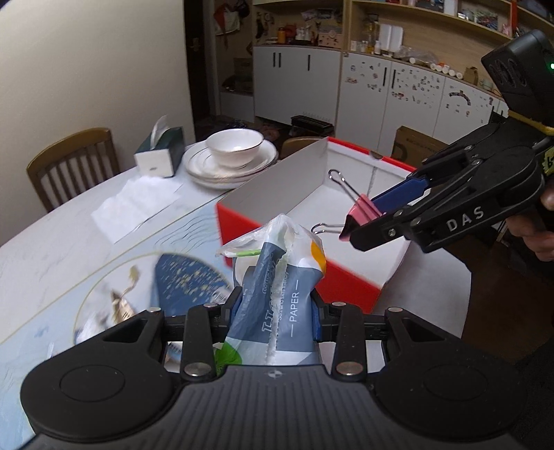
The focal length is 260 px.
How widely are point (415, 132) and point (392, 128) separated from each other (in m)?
0.22

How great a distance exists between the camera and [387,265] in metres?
0.37

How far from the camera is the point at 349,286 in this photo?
0.23 m

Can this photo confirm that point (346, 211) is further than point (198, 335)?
Yes

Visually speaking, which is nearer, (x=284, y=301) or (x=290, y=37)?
(x=284, y=301)

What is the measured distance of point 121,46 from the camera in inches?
31.92

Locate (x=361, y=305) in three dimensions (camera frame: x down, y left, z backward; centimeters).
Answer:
(7.0, -8.1, -22.6)

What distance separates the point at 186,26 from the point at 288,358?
3.31 meters

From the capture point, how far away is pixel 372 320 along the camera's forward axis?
9.3 centimetres

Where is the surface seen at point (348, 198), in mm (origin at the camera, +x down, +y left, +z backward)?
(-63, -147, -500)

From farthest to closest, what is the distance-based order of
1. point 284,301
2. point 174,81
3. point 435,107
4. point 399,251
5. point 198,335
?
1. point 435,107
2. point 174,81
3. point 399,251
4. point 284,301
5. point 198,335

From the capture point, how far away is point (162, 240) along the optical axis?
0.41 metres

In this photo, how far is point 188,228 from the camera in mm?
430

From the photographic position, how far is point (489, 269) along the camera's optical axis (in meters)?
1.27

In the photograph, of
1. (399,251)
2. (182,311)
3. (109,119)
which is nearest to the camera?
(182,311)

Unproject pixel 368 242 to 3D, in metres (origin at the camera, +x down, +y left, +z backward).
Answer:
(0.008, -0.065, -0.169)

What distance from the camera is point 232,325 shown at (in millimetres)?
91

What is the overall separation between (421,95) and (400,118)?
0.26 m

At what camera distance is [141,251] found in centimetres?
38.6

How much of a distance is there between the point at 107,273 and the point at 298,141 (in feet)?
1.85

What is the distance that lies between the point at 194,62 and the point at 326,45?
161.6 cm

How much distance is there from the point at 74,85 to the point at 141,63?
34.9cm

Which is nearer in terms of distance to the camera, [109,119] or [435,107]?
[109,119]
